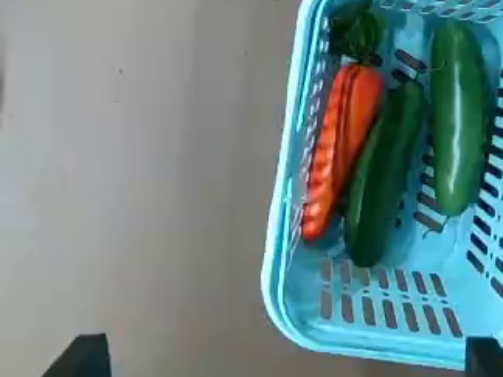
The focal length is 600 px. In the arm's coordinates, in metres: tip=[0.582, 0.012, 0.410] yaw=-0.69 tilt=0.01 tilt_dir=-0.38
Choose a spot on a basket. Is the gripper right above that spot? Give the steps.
Basket: pixel (429, 157)
Spot straight below the gripper: (313, 147)
Error right in the image: about 0.106 m
Error up in the image: about -0.016 m
Image right, in the arm's axes = (cos(yaw), sin(yaw)) = (cos(-0.69), sin(-0.69)) = (0.771, -0.637)
Image up, in the arm's axes = (-sin(yaw), cos(yaw)) = (0.637, 0.771)
Move = error right * image right + error up * image up = 0.106 * (0.771, -0.637) + (-0.016) * (0.637, 0.771) = (0.072, -0.080) m
New position = tip + move = (0.582, 0.012) + (0.072, -0.080) = (0.654, -0.068) m
Length of the move = sqrt(0.072^2 + (-0.080)^2) = 0.108 m
Lined up (within 0.02 m)? 0.108 >= 0.02, so no
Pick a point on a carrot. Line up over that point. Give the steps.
Carrot: pixel (336, 145)
Spot straight below the gripper: (313, 147)
Error right in the image: about 0.019 m
Error up in the image: about 0.001 m
Image right, in the arm's axes = (cos(yaw), sin(yaw)) = (cos(-0.69), sin(-0.69)) = (0.771, -0.637)
Image up, in the arm's axes = (-sin(yaw), cos(yaw)) = (0.637, 0.771)
Move = error right * image right + error up * image up = 0.019 * (0.771, -0.637) + 0.001 * (0.637, 0.771) = (0.015, -0.011) m
New position = tip + move = (0.582, 0.012) + (0.015, -0.011) = (0.597, 0.001) m
Length of the move = sqrt(0.015^2 + (-0.011)^2) = 0.019 m
Lined up already (within 0.02 m)? 0.019 < 0.02, so yes
